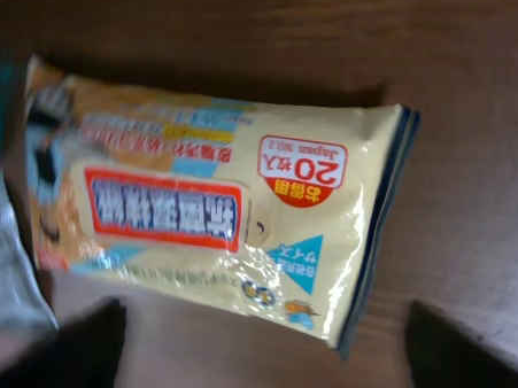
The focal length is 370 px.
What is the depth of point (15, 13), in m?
0.22
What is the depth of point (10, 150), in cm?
26.2
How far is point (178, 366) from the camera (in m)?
0.29
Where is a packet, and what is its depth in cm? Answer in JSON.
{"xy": [211, 199], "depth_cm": 18.0}
